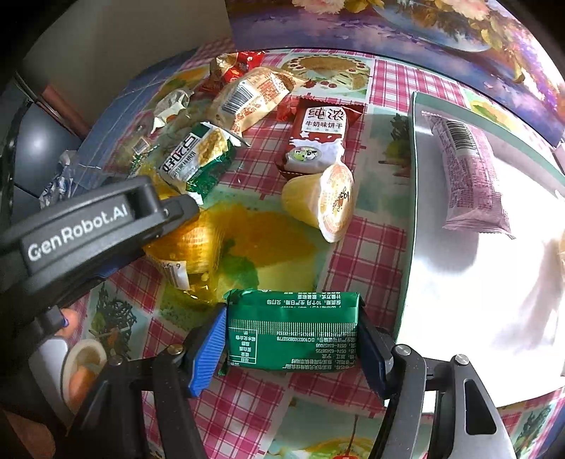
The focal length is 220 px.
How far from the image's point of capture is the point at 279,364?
0.308 feet

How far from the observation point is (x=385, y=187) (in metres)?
0.142

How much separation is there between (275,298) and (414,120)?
0.154 meters

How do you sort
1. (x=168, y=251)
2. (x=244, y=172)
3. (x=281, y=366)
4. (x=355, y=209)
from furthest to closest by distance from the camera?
(x=244, y=172), (x=355, y=209), (x=168, y=251), (x=281, y=366)

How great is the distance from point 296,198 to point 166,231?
7.3 centimetres

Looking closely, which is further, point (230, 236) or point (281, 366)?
point (230, 236)

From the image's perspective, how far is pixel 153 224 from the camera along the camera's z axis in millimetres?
65

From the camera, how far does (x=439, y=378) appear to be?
0.057 metres

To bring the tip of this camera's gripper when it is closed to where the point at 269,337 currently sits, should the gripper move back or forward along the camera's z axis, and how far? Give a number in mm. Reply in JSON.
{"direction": "back", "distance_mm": 32}

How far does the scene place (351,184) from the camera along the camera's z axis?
13.1cm

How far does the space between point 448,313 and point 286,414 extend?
126mm

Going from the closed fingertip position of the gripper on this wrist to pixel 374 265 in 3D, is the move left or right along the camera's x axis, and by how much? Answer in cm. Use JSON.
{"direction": "right", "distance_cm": 5.6}

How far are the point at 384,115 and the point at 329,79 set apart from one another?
0.084 meters

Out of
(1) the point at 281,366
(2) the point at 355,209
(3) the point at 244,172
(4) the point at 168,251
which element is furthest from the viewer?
(3) the point at 244,172

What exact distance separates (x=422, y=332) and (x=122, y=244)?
0.518ft

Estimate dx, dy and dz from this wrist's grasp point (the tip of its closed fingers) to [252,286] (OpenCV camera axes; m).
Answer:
(-0.024, -0.011, 0.013)

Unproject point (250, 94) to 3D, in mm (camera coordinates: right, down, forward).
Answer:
(-32, -139, 158)

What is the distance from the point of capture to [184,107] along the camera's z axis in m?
0.222

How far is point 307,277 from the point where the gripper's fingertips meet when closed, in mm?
24

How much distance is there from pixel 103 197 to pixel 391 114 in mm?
220

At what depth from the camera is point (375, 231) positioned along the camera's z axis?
0.445ft

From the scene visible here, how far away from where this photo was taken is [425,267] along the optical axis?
4.68 inches

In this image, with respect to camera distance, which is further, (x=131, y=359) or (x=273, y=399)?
(x=131, y=359)

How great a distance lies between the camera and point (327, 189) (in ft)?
0.353

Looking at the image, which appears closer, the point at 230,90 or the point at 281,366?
the point at 281,366

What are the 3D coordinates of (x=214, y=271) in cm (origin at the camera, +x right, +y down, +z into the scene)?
(-4.8, 1.6, 14.1)

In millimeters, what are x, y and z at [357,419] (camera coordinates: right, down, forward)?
(47, 112, 103)
